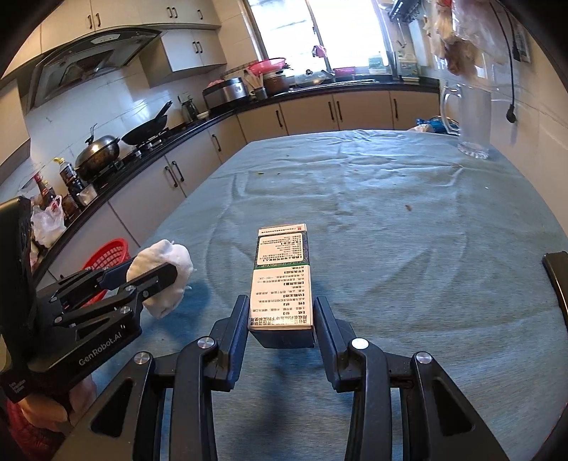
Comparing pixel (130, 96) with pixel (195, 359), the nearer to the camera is pixel (195, 359).
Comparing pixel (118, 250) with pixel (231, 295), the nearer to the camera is pixel (231, 295).
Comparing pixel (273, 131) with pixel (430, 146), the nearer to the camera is pixel (430, 146).
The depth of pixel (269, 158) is 17.4in.
